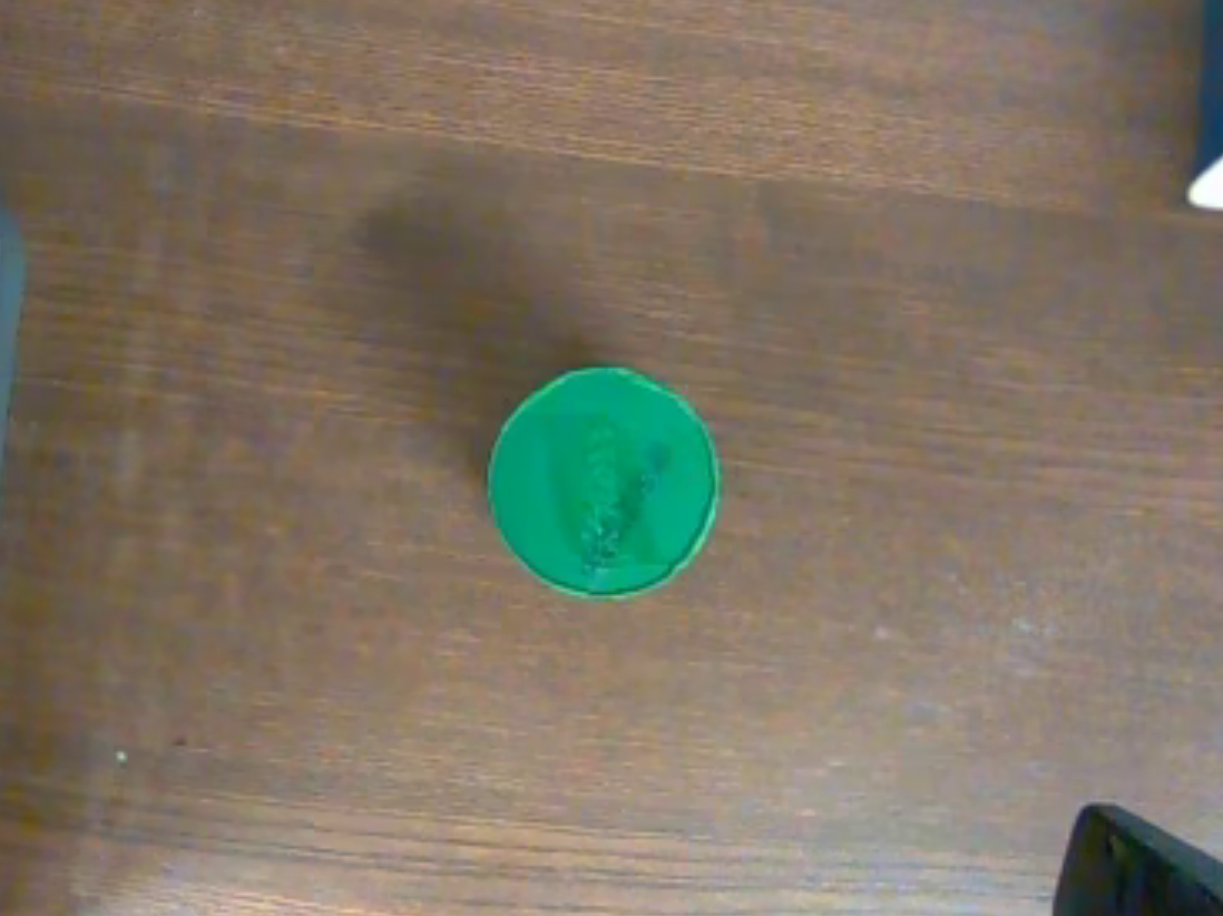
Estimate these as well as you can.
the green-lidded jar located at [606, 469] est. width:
7 cm
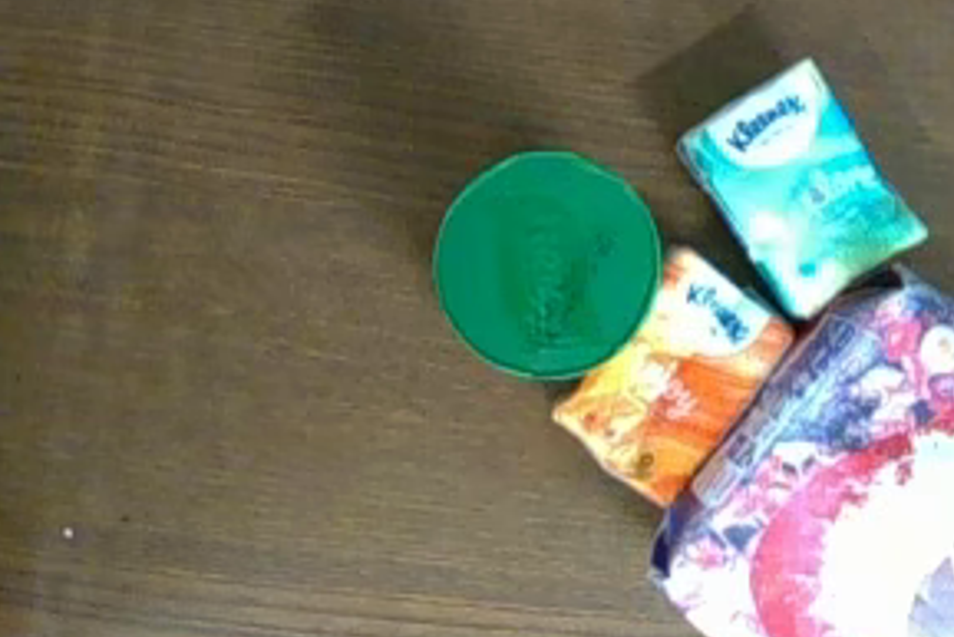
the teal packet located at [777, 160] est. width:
5 cm
